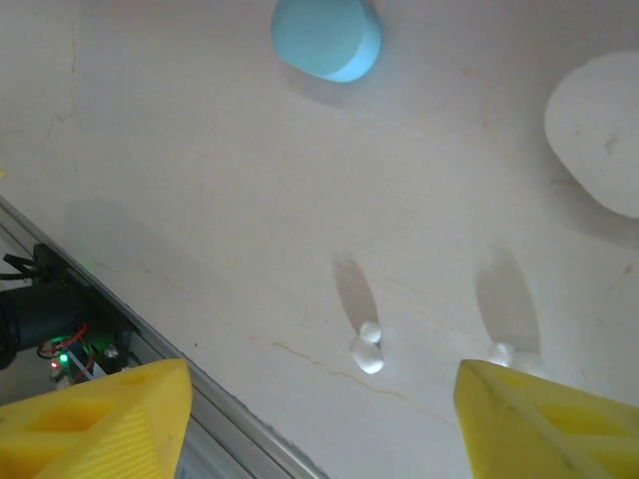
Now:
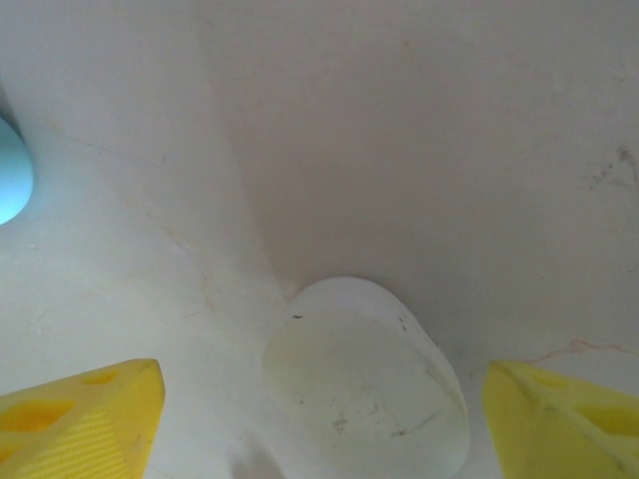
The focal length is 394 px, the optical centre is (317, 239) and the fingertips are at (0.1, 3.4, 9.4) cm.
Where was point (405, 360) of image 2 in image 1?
out of view
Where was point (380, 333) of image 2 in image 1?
out of view
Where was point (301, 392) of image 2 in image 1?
[577, 124]
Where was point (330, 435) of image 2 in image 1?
[600, 159]
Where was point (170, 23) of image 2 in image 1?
out of view
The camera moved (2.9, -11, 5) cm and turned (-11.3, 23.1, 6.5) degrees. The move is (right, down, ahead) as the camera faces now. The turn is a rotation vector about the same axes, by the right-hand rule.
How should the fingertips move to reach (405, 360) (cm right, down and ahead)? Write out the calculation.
In image 1: out of view, so can't triangulate
Estimated depth ≈ 8.9 cm
Right of the camera = (x − centre x) × depth ÷ focal length = (405 − 317) × 8.9 ÷ 394 = 2.0 cm
Down from the camera = (y − centre y) × depth ÷ focal length = (360 − 239) × 8.9 ÷ 394 = 2.7 cm
Offset = (right, down, depth) − fingertips = (2.0, 2.7, 8.9) − (0.1, 3.4, 9.4) = (1.9, -0.7, -0.5) cm
Between the fingers? yes
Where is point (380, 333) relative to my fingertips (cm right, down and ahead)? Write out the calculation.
In image 1: out of view, so can't triangulate
Estimated depth ≈ 8.8 cm
Right of the camera = (x − centre x) × depth ÷ focal length = (380 − 317) × 8.8 ÷ 394 = 1.4 cm
Down from the camera = (y − centre y) × depth ÷ focal length = (333 − 239) × 8.8 ÷ 394 = 2.1 cm
Offset = (right, down, depth) − fingertips = (1.4, 2.1, 8.8) − (0.1, 3.4, 9.4) = (1.3, -1.3, -0.6) cm
Between the fingers? maybe
